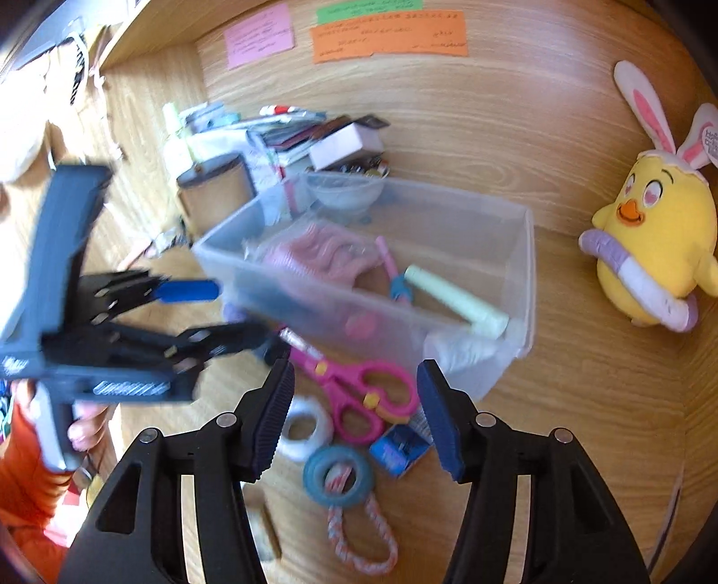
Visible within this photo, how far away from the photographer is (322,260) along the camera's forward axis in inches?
8.33

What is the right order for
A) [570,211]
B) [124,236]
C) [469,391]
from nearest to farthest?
[469,391]
[570,211]
[124,236]

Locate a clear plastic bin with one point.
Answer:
[516,288]

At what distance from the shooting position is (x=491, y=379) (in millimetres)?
149

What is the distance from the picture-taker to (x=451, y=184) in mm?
334

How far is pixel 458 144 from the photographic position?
0.294 meters

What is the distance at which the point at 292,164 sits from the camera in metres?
0.323

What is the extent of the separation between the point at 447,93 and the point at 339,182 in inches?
6.98

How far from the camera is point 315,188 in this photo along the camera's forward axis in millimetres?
316

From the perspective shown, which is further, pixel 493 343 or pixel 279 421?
pixel 493 343

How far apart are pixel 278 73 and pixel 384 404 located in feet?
1.518

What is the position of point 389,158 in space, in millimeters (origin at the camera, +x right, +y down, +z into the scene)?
(50, -196, 352)

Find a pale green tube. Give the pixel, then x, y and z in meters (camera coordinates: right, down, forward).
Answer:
(453, 299), at (0.076, 0.001, 0.200)

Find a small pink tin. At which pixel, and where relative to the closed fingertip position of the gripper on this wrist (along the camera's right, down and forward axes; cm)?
[361, 325], offset (0.4, -2.0, 4.3)

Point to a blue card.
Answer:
(397,449)

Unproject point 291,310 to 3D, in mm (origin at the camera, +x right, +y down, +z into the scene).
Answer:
(-48, 9, 210)

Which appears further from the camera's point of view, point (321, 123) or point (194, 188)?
point (321, 123)

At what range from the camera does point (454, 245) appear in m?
0.274

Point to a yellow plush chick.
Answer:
(651, 252)

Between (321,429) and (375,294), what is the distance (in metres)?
0.136

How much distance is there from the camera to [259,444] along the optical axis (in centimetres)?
6.8

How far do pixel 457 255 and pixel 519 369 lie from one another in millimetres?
141

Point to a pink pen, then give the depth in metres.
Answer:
(388, 265), 0.263 metres
